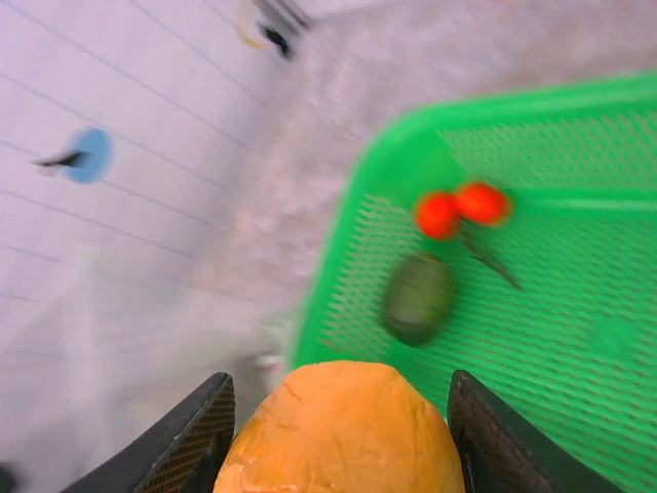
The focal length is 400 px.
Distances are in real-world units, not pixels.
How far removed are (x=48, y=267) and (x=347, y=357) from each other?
49.3cm

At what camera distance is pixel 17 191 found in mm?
530

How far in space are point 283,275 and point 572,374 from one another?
32.8cm

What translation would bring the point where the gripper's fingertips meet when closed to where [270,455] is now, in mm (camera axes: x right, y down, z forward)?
(-14, 4, -21)

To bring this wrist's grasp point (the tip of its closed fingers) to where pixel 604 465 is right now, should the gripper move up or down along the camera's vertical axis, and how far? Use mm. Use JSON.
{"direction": "down", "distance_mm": 99}

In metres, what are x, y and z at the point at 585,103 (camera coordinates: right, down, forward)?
(0.146, -0.083, 0.228)

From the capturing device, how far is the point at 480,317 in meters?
0.320

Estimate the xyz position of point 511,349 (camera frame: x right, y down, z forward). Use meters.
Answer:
(0.134, 0.077, 0.298)

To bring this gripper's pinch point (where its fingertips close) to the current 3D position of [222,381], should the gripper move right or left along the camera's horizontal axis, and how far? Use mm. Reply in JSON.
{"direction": "left", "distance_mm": 26}

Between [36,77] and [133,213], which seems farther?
[133,213]

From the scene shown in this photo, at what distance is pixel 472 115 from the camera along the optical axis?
0.910 feet

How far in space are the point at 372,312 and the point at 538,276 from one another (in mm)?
133

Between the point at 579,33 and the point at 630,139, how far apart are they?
0.581ft

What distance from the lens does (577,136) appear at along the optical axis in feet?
0.826

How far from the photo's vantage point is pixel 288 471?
7.0 centimetres

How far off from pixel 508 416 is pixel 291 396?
44 mm

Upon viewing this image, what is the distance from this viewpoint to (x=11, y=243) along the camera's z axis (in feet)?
1.771

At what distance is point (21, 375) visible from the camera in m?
0.584

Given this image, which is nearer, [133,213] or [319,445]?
[319,445]

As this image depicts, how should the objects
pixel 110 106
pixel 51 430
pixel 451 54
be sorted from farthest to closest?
pixel 51 430 > pixel 110 106 > pixel 451 54

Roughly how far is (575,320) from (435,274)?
10.0 cm

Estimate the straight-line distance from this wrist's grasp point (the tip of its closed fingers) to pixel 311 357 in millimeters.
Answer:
223

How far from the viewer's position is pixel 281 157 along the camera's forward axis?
0.597 m

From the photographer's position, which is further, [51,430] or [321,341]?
[51,430]

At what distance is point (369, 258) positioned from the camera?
1.107 feet

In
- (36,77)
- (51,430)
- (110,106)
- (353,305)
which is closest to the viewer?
(353,305)

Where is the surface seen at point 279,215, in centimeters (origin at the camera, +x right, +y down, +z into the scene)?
(-7.2, -4.4, 55.1)
